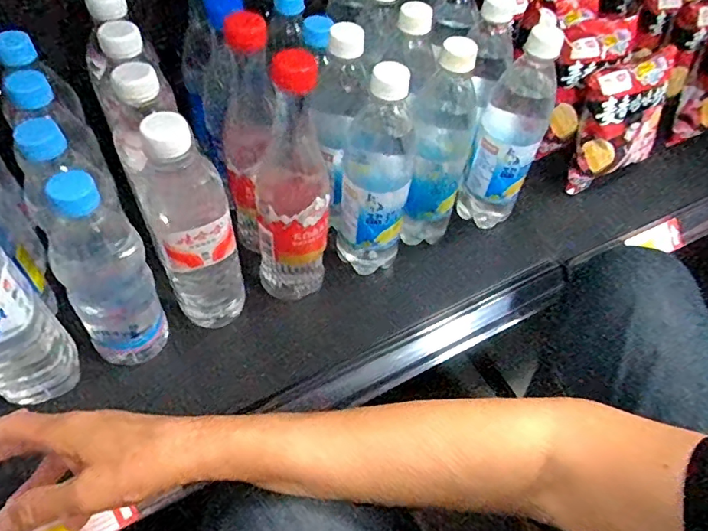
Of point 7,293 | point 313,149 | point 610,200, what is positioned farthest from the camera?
point 610,200

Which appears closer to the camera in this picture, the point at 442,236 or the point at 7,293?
the point at 7,293

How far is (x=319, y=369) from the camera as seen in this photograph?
0.609m

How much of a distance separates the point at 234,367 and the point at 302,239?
207 millimetres

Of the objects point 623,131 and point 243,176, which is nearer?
point 243,176

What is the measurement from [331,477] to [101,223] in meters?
0.242

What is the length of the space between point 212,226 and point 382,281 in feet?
0.757

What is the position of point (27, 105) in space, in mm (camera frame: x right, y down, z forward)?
(-260, -127, 415)

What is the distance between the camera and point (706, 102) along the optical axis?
66.2 centimetres

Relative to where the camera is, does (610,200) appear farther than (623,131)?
Yes

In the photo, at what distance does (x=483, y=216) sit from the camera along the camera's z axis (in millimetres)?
634

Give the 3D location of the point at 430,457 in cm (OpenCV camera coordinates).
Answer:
(4.8, 12.1, 32.6)

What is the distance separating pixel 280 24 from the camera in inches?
21.15

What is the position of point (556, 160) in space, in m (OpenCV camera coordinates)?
(0.256, -0.133, 0.652)

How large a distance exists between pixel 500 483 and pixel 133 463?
22.8 centimetres

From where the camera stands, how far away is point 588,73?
23.83 inches

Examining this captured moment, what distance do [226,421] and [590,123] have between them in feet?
1.707

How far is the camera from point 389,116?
450 millimetres

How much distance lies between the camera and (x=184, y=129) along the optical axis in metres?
0.362

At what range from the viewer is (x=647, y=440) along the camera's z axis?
29.1 cm

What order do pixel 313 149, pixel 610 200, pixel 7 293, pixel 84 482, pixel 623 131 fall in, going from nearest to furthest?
pixel 84 482, pixel 7 293, pixel 313 149, pixel 623 131, pixel 610 200

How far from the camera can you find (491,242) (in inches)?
25.79

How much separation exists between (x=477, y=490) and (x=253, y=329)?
33.7cm
